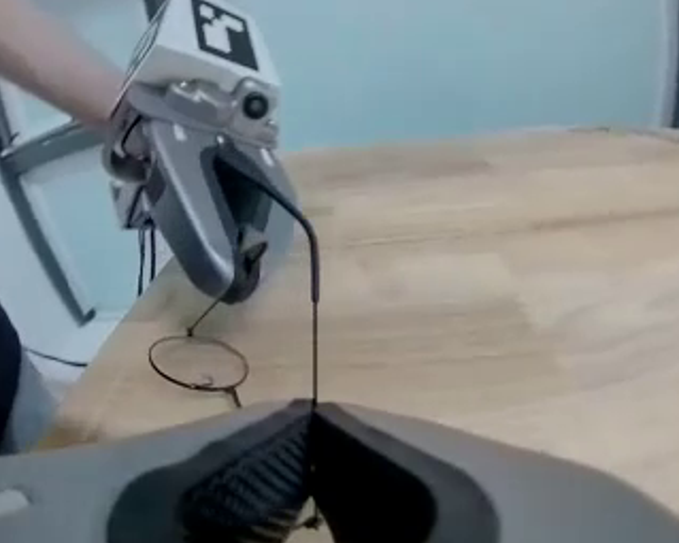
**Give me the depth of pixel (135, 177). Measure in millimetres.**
Approximately 175 millimetres.

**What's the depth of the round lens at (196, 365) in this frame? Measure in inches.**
Approximately 7.3 inches.

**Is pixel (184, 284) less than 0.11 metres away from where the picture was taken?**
No.

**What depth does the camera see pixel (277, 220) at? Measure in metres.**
Approximately 0.183 metres.

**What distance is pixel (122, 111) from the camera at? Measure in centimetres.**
Approximately 14.3 centimetres.

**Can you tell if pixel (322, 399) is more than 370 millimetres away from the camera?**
No.

